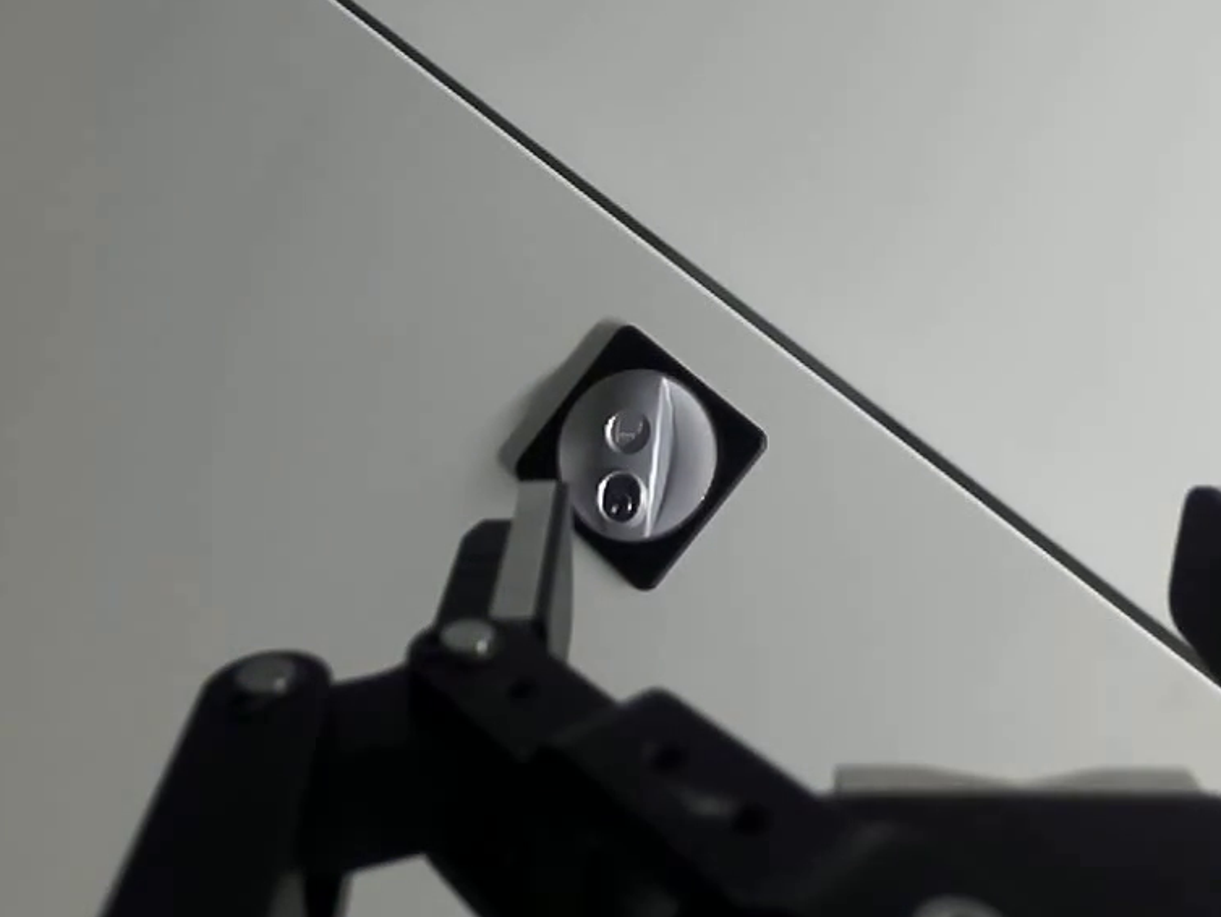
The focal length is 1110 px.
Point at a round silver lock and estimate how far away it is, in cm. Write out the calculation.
Position in the image: (640, 430)
Opposite edges: (606, 377), (670, 531)
Apparent size = √((670 − 606)² + (531 − 377)²) = 167 px
Real size ≈ 7.8 cm
Distance from the camera = focal length × real size / apparent size = 1110 × 7.8 / 167 = 51.8 cm
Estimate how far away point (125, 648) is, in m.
0.577
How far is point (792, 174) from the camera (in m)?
0.520
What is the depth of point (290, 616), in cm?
55.3
